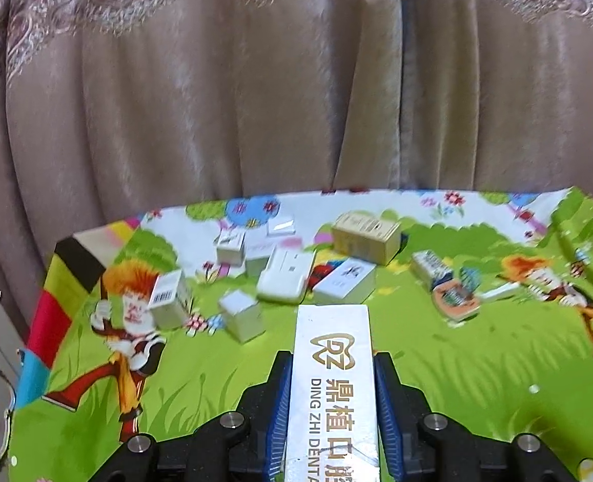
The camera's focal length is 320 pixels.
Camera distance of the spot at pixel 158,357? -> 32.0 cm.
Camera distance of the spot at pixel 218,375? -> 29.1 cm.
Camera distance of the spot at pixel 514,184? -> 58.0 cm.
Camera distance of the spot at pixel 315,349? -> 11.3 cm.
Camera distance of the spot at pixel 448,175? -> 58.4 cm.
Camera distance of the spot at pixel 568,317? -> 28.9 cm.
